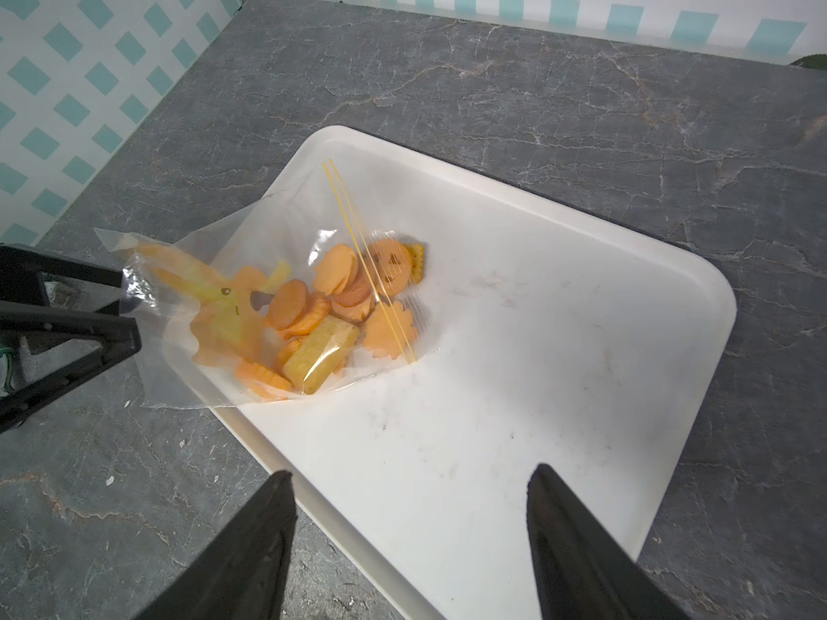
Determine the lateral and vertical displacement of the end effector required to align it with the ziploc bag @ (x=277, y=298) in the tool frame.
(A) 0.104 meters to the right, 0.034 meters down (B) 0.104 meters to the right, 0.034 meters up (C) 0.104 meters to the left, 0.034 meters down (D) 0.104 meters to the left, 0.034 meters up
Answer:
C
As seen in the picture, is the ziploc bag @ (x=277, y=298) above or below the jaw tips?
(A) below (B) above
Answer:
B
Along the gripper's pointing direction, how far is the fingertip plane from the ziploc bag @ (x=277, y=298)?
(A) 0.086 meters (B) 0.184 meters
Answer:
B
